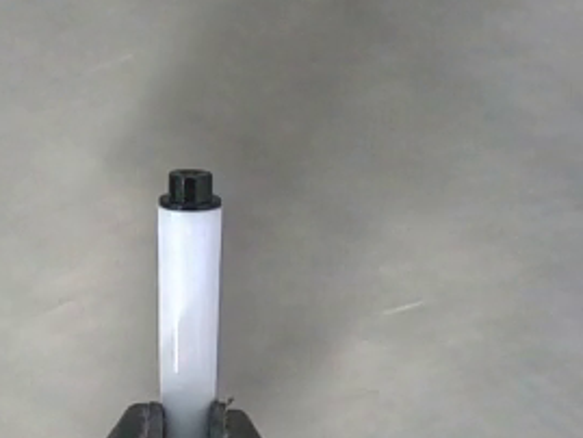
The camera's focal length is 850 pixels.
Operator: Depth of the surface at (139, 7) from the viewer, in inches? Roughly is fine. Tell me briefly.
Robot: The camera sees the surface at (139, 7) at a depth of 7 inches.
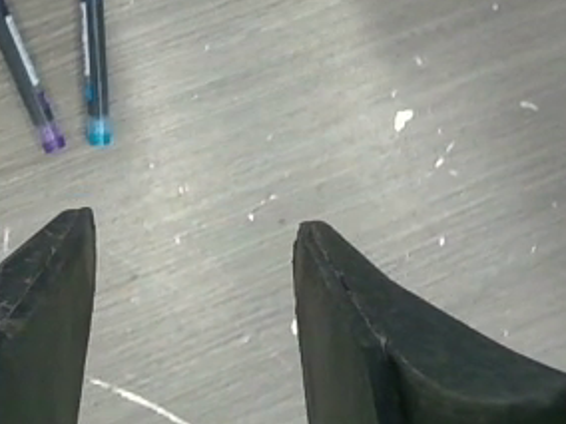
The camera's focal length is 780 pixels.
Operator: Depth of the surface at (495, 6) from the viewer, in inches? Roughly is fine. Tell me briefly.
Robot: The camera sees the surface at (495, 6) at a depth of 14 inches.
